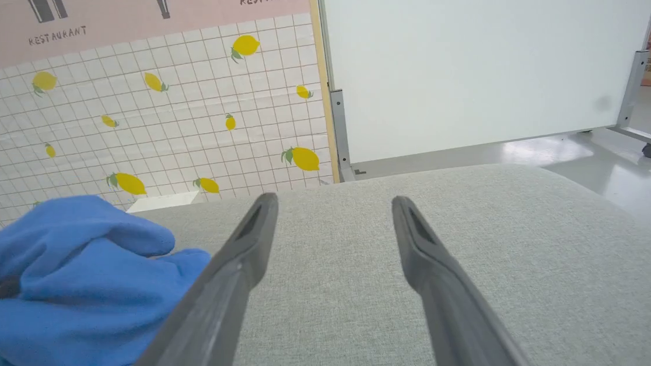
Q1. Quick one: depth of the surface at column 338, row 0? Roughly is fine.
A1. The camera is 89 centimeters from the surface at column 338, row 0.

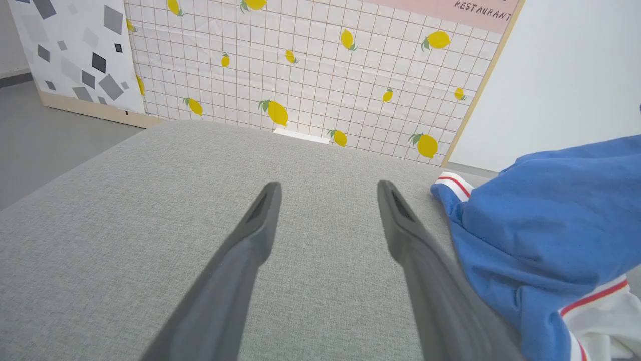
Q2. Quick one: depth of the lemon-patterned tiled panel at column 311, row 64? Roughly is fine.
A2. The camera is 85 centimeters from the lemon-patterned tiled panel at column 311, row 64.

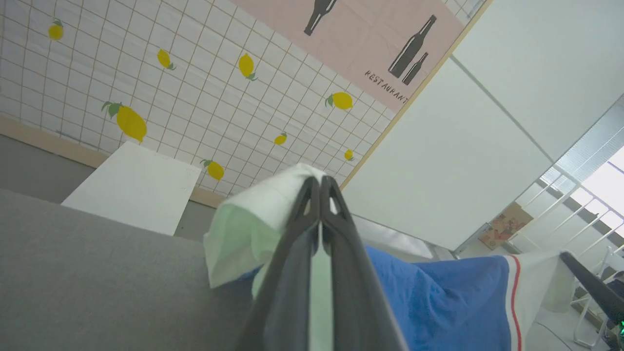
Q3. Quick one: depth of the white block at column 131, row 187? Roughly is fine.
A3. The camera is 58 centimeters from the white block at column 131, row 187.

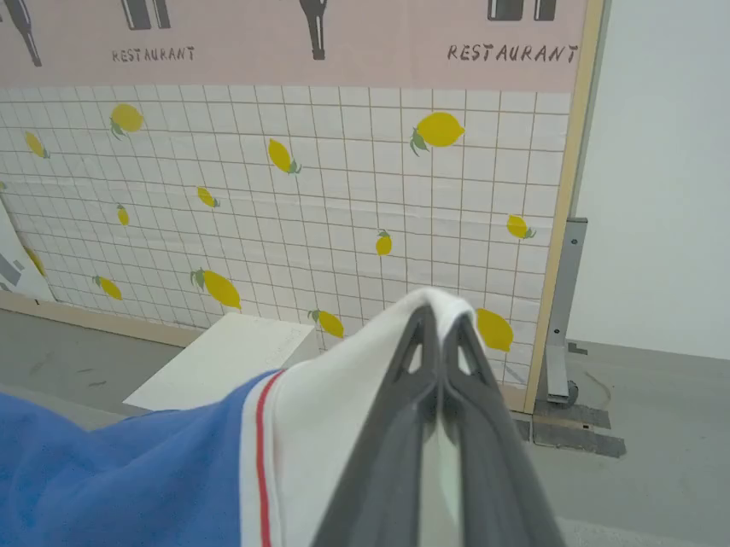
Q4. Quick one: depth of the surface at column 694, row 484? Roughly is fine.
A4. The camera is 66 centimeters from the surface at column 694, row 484.

